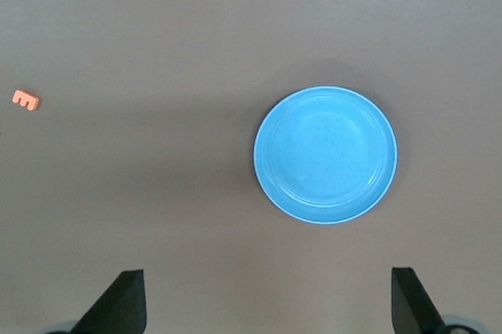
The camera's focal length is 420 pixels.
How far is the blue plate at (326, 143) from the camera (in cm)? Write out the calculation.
Physical span ≈ 19.5 cm
Opposite edges: (254, 155), (396, 155)
Span in the image = 396 − 254 = 142 px
Distance from the camera = focal length × physical span ÷ span in the image = 420 × 19.5 ÷ 142 = 57.7 cm
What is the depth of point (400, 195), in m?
0.607
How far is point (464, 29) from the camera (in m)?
0.558
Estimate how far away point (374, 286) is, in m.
0.638
